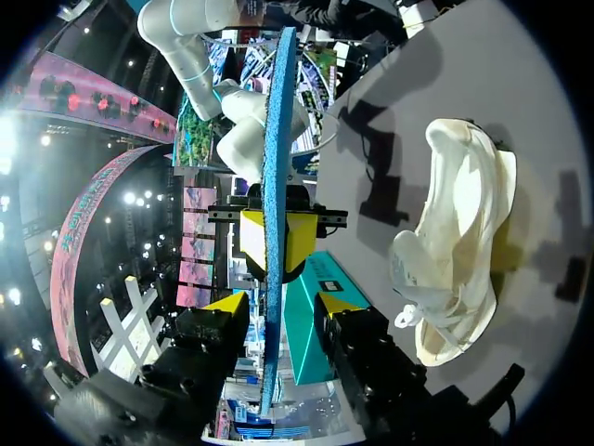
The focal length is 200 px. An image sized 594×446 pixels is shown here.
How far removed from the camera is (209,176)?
244.42 inches

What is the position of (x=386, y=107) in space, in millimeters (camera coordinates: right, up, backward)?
(224, 267, -360)

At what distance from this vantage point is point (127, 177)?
3.70 metres

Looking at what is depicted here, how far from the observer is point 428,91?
22.3 cm

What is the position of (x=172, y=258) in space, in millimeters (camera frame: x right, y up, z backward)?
(-4319, -1333, -6188)

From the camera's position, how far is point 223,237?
6.45 metres

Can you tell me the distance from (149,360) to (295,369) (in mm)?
6844

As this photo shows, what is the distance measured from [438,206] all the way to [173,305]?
8329mm

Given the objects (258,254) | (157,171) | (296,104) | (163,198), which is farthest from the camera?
(163,198)

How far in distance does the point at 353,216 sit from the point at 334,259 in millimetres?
183

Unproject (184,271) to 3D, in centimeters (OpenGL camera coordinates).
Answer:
(-388.7, -181.3, -631.4)

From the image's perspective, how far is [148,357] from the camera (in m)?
3.81

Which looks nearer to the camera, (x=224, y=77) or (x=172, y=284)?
(x=224, y=77)

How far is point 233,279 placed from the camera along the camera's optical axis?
6.44m

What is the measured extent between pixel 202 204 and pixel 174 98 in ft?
12.65

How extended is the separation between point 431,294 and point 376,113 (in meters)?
0.45

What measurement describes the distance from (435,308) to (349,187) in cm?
49.0

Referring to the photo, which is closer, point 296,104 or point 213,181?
point 296,104

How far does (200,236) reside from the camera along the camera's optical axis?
249.90 inches

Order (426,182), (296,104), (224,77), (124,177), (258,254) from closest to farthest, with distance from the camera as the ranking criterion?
1. (258,254)
2. (426,182)
3. (296,104)
4. (224,77)
5. (124,177)

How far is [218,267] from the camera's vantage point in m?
6.50

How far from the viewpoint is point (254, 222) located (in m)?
0.10

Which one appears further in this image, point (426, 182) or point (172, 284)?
point (172, 284)
